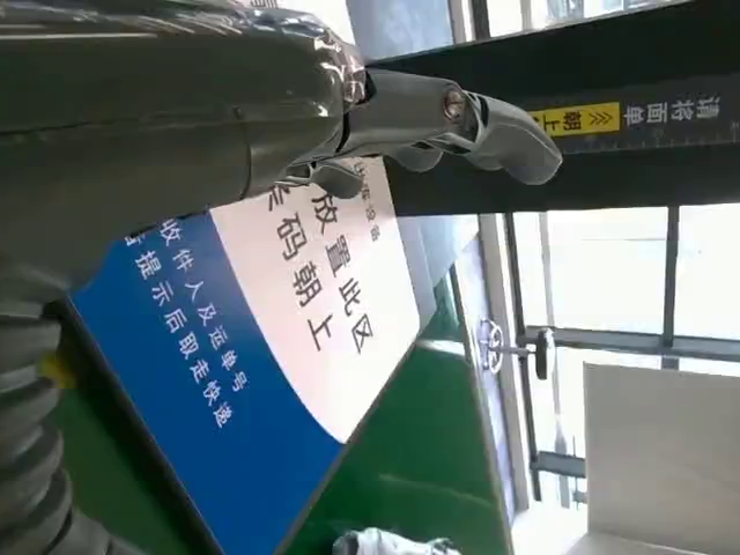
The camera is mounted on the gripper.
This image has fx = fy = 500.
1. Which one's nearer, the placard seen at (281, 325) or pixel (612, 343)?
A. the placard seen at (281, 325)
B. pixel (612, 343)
A
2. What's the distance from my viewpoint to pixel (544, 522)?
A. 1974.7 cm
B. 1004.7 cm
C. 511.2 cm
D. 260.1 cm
D
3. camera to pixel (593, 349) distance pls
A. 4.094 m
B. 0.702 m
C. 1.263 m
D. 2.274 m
D
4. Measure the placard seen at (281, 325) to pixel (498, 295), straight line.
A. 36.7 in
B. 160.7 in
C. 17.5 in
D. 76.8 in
D
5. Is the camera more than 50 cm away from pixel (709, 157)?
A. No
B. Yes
A
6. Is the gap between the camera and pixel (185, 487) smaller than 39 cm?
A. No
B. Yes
B
